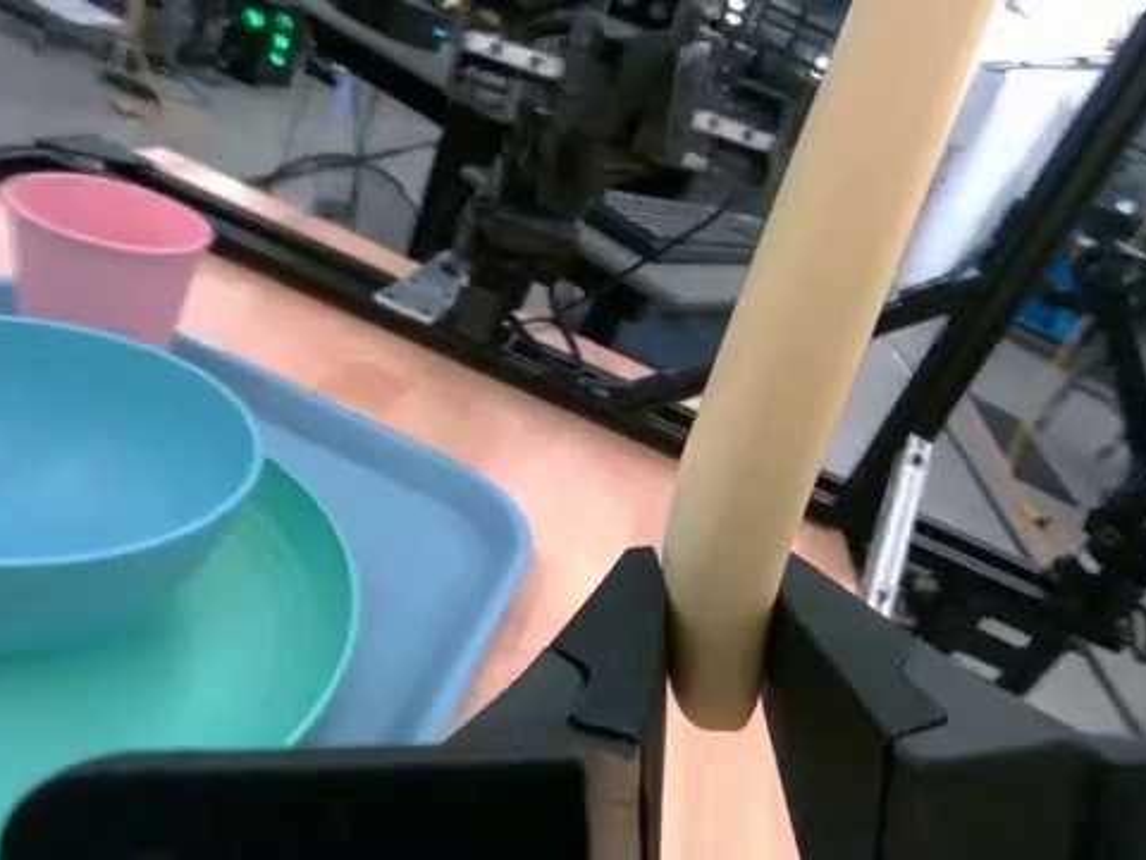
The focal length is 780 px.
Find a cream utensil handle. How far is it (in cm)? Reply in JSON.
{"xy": [901, 68], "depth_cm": 7.5}
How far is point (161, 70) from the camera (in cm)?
379.7
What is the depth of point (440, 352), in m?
0.637
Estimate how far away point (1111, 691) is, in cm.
244.0
